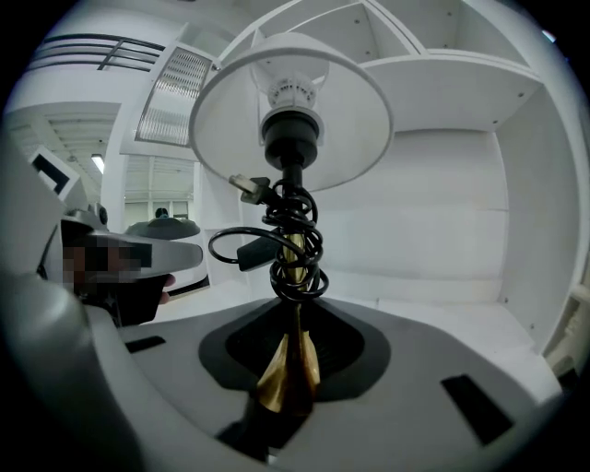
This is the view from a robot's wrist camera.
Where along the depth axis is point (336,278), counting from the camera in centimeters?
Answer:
43.8 cm
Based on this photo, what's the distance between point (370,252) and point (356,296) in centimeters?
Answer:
14.8 cm
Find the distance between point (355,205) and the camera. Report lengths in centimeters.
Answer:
38.8 cm
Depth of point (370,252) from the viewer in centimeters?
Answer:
37.9 cm
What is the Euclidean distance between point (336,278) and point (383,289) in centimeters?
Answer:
15.0 cm
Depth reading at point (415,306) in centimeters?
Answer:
28.9 cm
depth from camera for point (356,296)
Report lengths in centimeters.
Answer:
40.0 cm
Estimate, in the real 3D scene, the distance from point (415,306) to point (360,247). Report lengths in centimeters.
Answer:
23.3 cm
